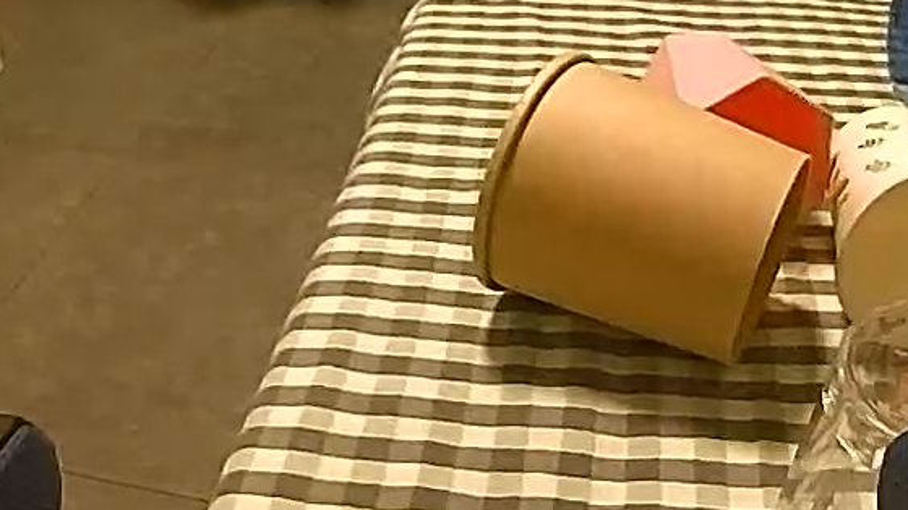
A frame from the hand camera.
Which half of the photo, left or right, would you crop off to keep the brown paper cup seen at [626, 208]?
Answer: Left.
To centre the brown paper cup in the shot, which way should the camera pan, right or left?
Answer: Right.
